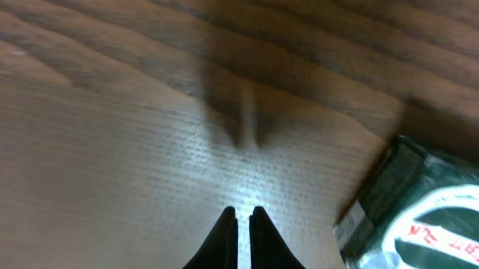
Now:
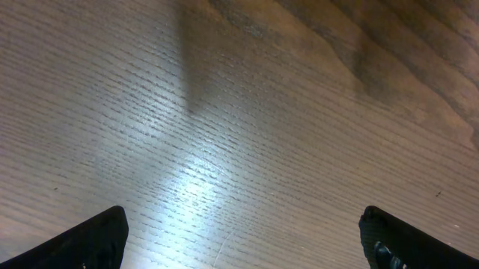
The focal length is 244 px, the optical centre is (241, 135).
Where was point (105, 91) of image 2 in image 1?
[132, 204]
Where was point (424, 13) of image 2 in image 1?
[464, 60]
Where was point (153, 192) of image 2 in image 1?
out of view
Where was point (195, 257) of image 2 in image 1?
out of view
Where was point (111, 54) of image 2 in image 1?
[130, 170]
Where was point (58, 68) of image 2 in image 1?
[87, 191]
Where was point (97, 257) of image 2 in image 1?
on the gripper
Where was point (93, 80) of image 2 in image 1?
[119, 196]
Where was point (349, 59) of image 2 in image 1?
[381, 127]
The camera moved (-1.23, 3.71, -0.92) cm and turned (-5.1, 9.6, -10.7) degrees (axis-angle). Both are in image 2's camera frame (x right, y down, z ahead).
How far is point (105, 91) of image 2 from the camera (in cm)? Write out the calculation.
Match in image 1: (132, 204)
Lens distortion: small
Without the rotation = (132, 204) rotated by (5.1, -9.6, 10.7) degrees = (71, 160)
Disparity in y = 160 - 91 = 69 px
Pixels from centre = 160 - 135 = 25 px
Depth = (focal length * move down - pixels from centre * move ahead) / disparity = (244 * 3.71 - 25 * (-0.92)) / 69 = (905.24 - (-23)) / 69 = 928.24 / 69 = 13.5 cm
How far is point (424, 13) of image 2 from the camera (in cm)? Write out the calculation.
Match in image 1: (464, 60)
Lens distortion: small
Without the rotation = (464, 60) rotated by (5.1, -9.6, 10.7) degrees = (413, 82)
Disparity in y = 82 - 13 = 69 px
Pixels from centre = 82 - 135 = -53 px
Depth = (focal length * move down - pixels from centre * move ahead) / disparity = (244 * 3.71 - (-53) * (-0.92)) / 69 = (905.24 - 48.76) / 69 = 856.48 / 69 = 12.4 cm
